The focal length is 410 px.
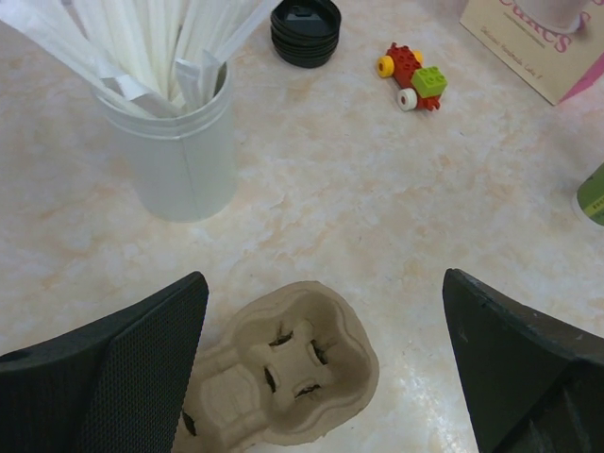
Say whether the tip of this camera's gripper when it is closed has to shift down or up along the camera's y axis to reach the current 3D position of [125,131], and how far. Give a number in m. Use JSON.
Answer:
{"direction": "up", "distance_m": 0.090}

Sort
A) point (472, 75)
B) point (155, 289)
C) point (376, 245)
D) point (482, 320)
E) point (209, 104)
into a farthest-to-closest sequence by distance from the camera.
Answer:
point (472, 75) > point (376, 245) > point (155, 289) > point (209, 104) > point (482, 320)

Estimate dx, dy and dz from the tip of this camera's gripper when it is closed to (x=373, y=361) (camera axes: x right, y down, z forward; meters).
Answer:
(0.045, 0.081, 0.152)

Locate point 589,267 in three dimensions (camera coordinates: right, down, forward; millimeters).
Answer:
(334, 48, 453)

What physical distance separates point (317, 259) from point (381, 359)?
117mm

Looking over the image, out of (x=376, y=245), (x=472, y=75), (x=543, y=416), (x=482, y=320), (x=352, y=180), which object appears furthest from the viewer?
(x=472, y=75)

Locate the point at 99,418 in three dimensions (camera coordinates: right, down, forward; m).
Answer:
(-0.039, 0.037, 0.080)

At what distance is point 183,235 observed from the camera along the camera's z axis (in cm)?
41.9

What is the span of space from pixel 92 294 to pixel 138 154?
0.470ft

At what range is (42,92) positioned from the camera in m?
0.49

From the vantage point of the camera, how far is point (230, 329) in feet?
0.98

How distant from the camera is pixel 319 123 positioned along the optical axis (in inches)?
20.12

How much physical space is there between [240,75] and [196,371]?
38.6 cm

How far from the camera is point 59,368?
6.9 cm

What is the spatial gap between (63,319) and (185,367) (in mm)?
301

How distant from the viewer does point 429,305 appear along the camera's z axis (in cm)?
41.1

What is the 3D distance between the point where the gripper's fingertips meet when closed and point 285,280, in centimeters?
26.3

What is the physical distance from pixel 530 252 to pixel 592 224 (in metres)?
0.10

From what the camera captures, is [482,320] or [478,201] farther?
[478,201]

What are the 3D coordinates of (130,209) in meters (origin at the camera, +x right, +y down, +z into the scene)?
(-0.175, -0.018, 0.428)

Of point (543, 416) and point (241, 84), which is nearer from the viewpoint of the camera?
point (543, 416)

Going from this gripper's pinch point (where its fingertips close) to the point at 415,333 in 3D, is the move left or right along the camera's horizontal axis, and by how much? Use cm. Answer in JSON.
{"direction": "right", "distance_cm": 10.4}

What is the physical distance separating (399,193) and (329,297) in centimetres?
20.4

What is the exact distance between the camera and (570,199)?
49.8 centimetres

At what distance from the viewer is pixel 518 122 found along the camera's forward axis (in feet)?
1.82

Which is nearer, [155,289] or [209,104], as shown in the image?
[209,104]

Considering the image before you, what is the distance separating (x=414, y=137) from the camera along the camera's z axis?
518mm
